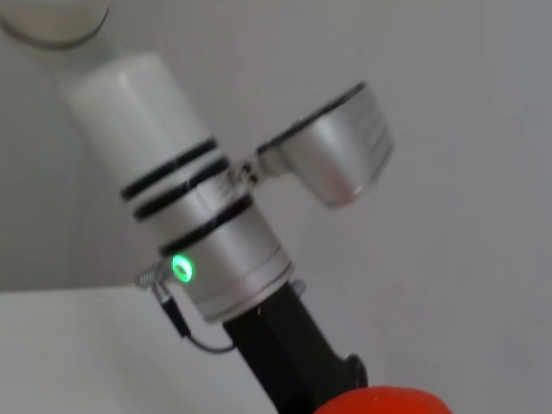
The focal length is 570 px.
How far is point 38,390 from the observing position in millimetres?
548

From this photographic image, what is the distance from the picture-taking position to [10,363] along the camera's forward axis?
22.55 inches

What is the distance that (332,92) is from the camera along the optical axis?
0.623 meters

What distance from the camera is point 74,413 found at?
531 mm

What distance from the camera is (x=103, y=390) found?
566mm

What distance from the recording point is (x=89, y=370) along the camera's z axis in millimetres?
588

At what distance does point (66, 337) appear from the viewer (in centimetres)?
62.8

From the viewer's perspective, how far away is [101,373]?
23.13 inches

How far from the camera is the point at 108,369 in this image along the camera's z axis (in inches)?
23.47
